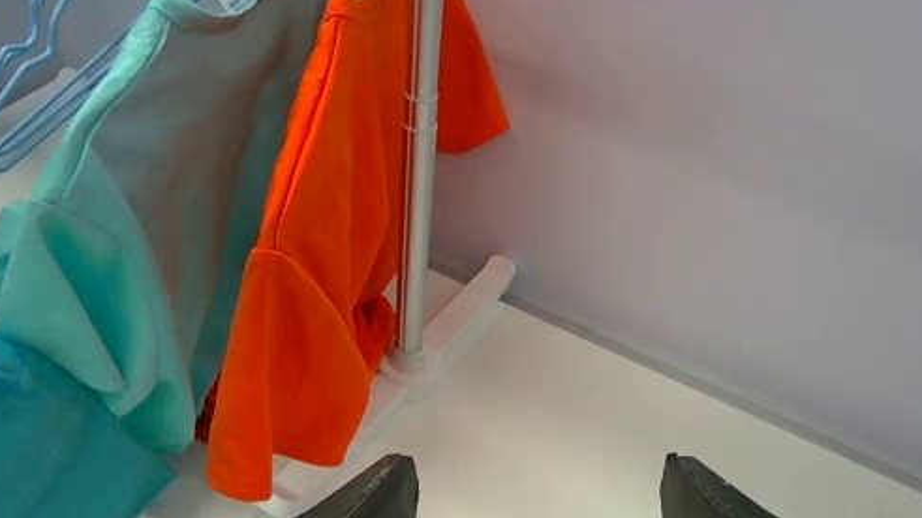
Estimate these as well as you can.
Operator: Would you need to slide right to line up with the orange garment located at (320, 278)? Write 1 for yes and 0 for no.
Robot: 0
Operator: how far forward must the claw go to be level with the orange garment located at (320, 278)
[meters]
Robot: About 0.214 meters
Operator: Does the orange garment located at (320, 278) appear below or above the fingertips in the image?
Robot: Above
